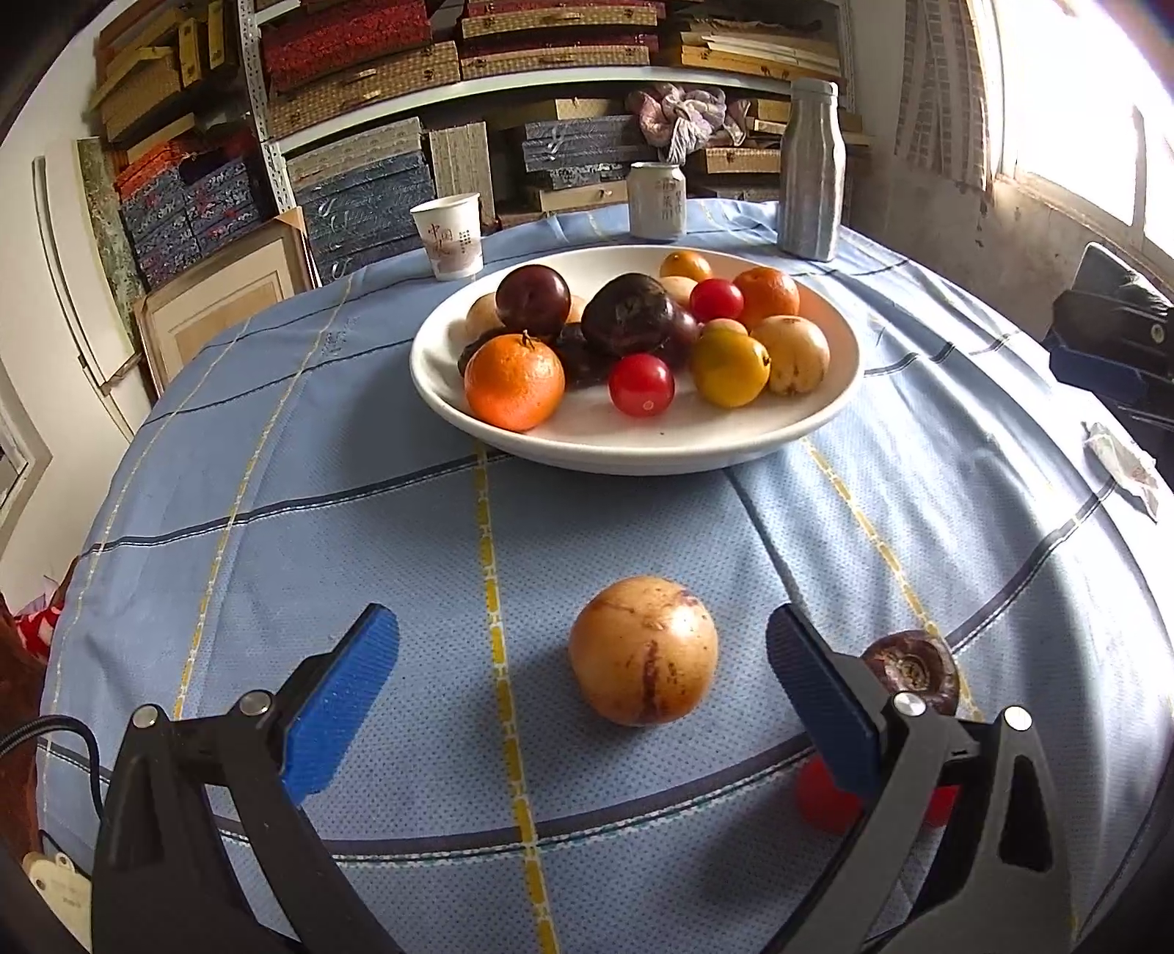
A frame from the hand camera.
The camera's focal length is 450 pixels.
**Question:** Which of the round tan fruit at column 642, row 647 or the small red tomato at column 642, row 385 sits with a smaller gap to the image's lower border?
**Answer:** the round tan fruit

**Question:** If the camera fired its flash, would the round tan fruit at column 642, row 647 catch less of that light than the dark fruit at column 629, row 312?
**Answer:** no

